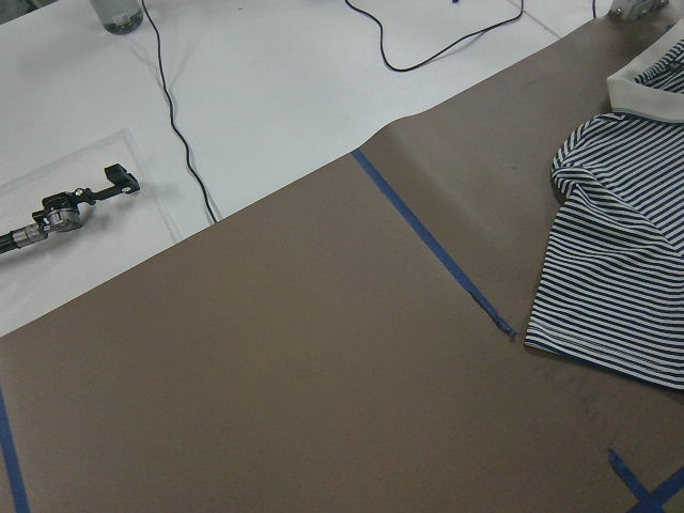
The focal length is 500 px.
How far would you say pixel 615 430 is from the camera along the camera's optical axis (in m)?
0.38

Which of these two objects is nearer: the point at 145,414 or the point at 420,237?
the point at 145,414

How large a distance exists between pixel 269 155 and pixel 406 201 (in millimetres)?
259

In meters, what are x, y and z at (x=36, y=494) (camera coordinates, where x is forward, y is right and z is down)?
(0.393, -0.243, 0.187)

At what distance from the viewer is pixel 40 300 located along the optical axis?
1.952 ft

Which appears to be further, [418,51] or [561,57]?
[418,51]

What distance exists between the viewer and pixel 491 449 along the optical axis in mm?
380

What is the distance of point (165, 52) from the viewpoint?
2.621 ft

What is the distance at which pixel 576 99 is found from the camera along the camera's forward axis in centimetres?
54.2

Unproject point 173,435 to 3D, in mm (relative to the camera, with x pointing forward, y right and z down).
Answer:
(406, -138, 144)

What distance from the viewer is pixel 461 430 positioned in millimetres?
389

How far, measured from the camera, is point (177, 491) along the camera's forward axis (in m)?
0.39

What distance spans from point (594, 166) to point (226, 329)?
0.39 m

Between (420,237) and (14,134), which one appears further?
(14,134)

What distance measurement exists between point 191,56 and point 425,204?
51.6 centimetres

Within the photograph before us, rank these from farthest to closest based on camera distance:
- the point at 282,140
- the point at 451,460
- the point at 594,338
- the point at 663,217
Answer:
the point at 282,140 > the point at 663,217 > the point at 594,338 > the point at 451,460

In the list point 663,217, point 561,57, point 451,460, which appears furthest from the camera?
point 561,57

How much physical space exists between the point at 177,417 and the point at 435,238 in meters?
0.28

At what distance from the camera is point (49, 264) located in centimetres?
61.9

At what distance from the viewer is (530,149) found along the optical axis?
1.692ft

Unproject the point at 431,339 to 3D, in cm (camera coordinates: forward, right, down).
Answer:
(42.6, 7.6, 6.8)

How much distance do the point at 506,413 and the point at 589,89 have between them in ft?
1.23

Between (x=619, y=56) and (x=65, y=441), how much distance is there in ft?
2.25
